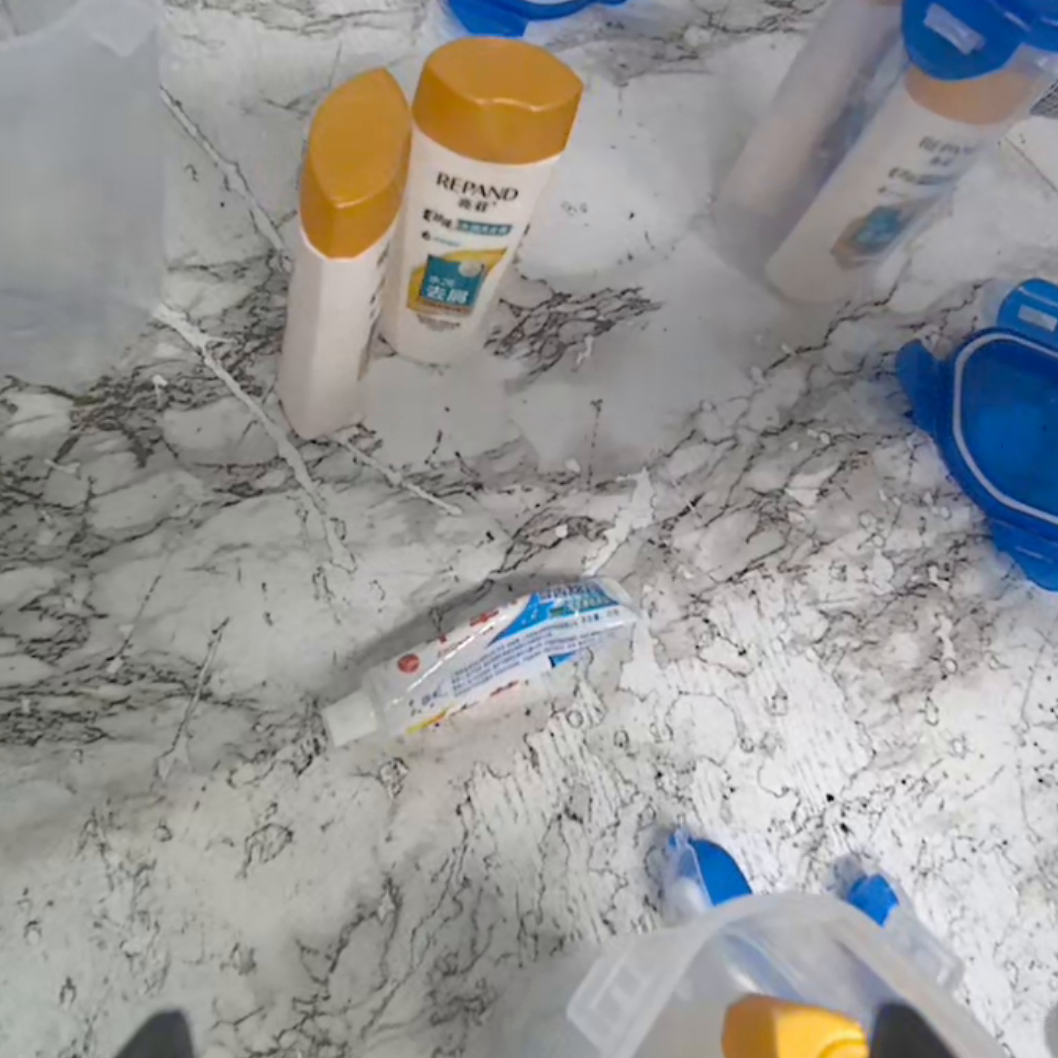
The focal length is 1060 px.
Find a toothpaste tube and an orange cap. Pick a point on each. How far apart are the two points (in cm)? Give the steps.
Toothpaste tube: at (503, 661), depth ~ 31.2 cm
Orange cap: at (357, 123), depth ~ 24.3 cm
Gap across the image ~ 13.2 cm
Depth gap = 31.2 - 24.3 = 6.9 cm
Straight-line distance = sqrt(gap across the image**2 + depth gap**2) = sqrt(13.2**2 + 6.9**2) = 14.9 cm
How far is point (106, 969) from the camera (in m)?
0.263
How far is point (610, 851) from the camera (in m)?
0.308
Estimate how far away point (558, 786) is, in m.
0.311
